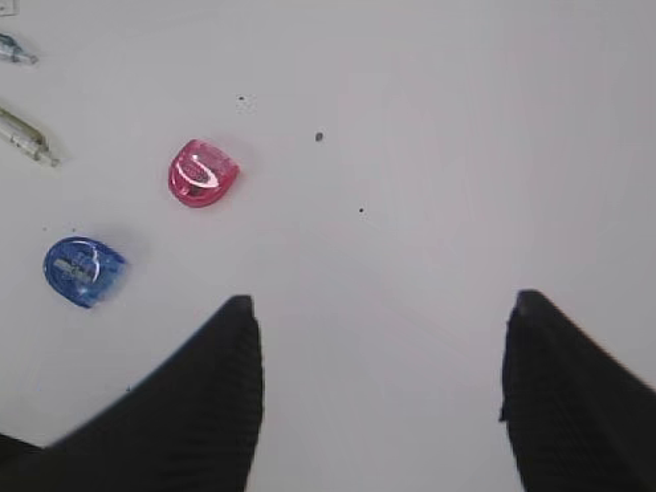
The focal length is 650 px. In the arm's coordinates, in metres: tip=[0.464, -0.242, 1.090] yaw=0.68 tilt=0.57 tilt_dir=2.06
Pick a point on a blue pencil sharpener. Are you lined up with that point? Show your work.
Blue pencil sharpener: at (85, 269)
Spot straight below the gripper: (317, 276)
Error right in the picture ≈ -0.138 m
Error up in the picture ≈ 0.007 m
Picture right, in the arm's axes = (cos(yaw), sin(yaw)) = (cos(0.68), sin(0.68)) = (0.778, 0.629)
Picture up, in the arm's axes = (-sin(yaw), cos(yaw)) = (-0.629, 0.778)
Move = error right × picture right + error up × picture up = -0.138 × (0.778, 0.629) + 0.007 × (-0.629, 0.778) = (-0.112, -0.081) m
New position = tip + move = (0.464, -0.242) + (-0.112, -0.081) = (0.352, -0.323) m
Length of the move = √((-0.112)² + (-0.081)²) = 0.138 m
Lined up (within 0.02 m)? 0.138 ≥ 0.02, so no
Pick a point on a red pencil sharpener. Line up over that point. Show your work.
Red pencil sharpener: at (203, 173)
Spot straight below the gripper: (317, 276)
Error right in the picture ≈ -0.072 m
Error up in the picture ≈ 0.066 m
Picture right, in the arm's axes = (cos(yaw), sin(yaw)) = (cos(0.68), sin(0.68)) = (0.778, 0.629)
Picture up, in the arm's axes = (-sin(yaw), cos(yaw)) = (-0.629, 0.778)
Move = error right × picture right + error up × picture up = -0.072 × (0.778, 0.629) + 0.066 × (-0.629, 0.778) = (-0.098, 0.006) m
New position = tip + move = (0.464, -0.242) + (-0.098, 0.006) = (0.366, -0.236) m
Length of the move = √((-0.098)² + 0.006²) = 0.098 m
Lined up before moving (within 0.02 m)? 0.098 ≥ 0.02, so no
